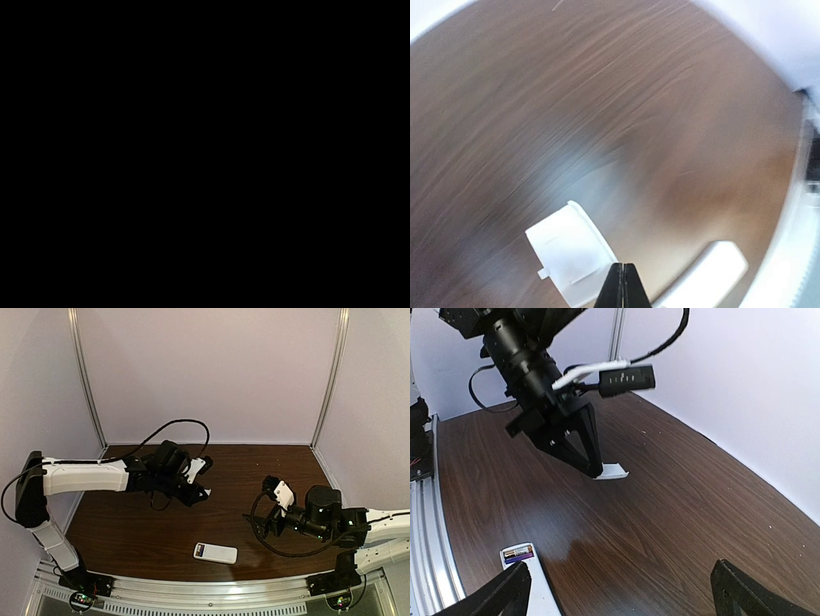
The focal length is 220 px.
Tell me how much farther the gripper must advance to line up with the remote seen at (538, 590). The forward offset of the remote seen at (538, 590) from the gripper's fingertips along the gripper's pointing direction is 8.6 centimetres.
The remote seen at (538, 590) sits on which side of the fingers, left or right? To grasp the remote seen at (538, 590), the jaws have to slide left.
